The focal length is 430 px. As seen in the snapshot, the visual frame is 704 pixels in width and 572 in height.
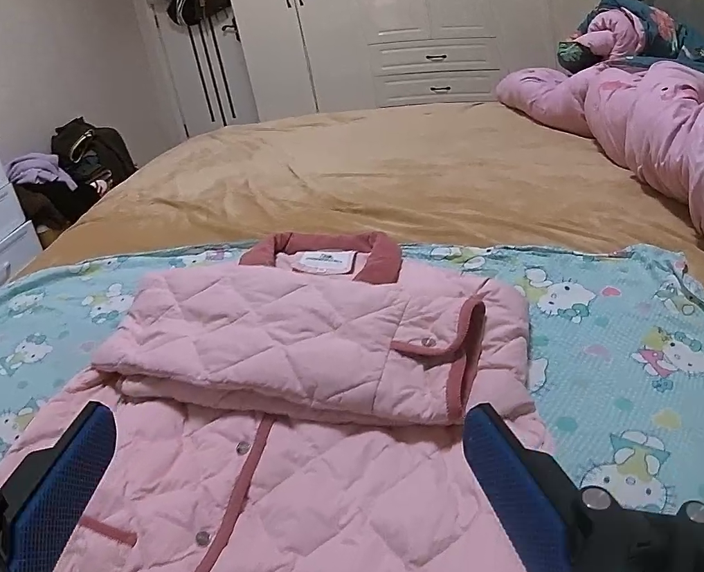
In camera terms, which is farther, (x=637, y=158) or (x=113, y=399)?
(x=637, y=158)

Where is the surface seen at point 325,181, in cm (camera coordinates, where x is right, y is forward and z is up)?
(-6.0, 98.1, 24.6)

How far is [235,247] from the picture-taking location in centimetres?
73.1

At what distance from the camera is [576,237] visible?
65.0cm

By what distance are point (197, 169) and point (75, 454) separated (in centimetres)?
131.5

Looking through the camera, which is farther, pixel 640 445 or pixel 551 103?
pixel 551 103

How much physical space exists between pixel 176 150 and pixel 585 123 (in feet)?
4.868

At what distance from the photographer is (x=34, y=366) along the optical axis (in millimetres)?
513

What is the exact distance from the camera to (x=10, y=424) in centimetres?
40.8

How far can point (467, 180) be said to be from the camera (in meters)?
0.896

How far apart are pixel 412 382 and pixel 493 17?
101.37 inches

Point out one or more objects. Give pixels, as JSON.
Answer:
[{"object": "sheet", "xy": [675, 390]}]

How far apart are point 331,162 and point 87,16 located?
8.105ft

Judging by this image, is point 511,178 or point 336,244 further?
point 511,178

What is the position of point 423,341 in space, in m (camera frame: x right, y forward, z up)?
(0.068, 0.398, -0.052)

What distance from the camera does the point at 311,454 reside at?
1.157 ft

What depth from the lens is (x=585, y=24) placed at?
1.179 meters

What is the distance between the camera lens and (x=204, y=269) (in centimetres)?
53.1
